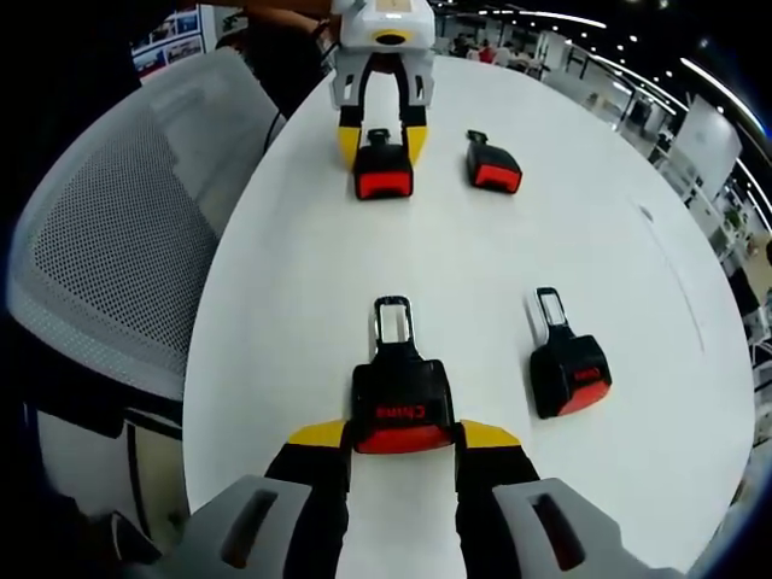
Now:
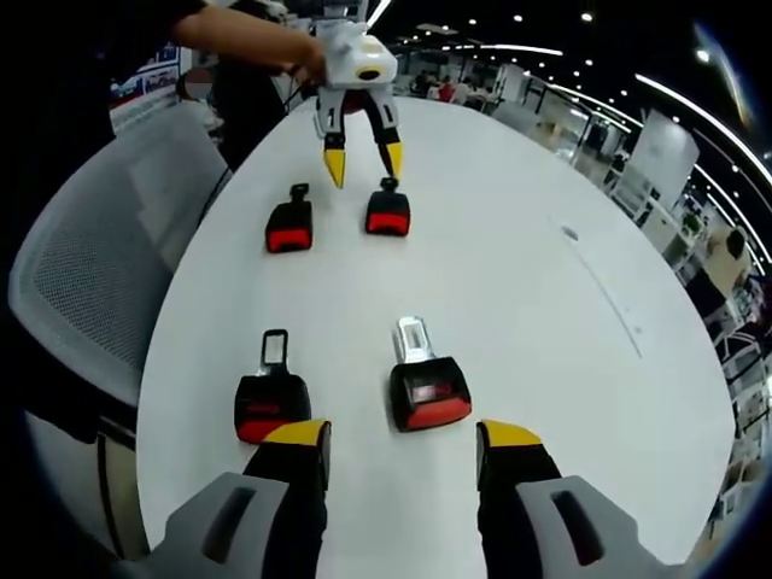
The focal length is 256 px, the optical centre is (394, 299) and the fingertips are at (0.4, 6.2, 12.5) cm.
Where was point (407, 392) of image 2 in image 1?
[562, 376]
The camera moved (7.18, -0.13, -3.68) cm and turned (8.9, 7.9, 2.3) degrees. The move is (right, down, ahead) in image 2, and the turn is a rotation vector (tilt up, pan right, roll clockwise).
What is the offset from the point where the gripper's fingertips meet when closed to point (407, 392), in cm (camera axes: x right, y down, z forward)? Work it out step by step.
Match in image 1: (562, 376)
Lens distortion: too large to triangulate
Depth by eye ≈ 15.8 cm
Right of the camera ≈ 0.8 cm
Down from the camera ≈ 6.1 cm
Offset = (right, down, depth) − fingertips = (0.8, 6.1, 15.8) − (0.4, 6.2, 12.5) = (0.4, -0.1, 3.3) cm
Between the fingers? no
